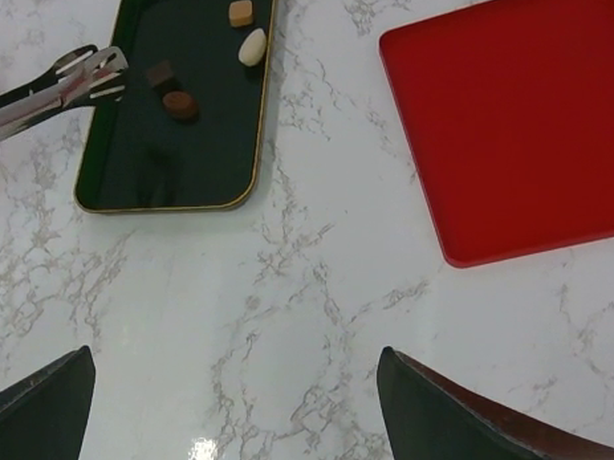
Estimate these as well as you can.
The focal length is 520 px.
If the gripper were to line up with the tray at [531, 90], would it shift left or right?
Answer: right
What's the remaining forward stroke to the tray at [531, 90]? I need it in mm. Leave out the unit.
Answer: 332
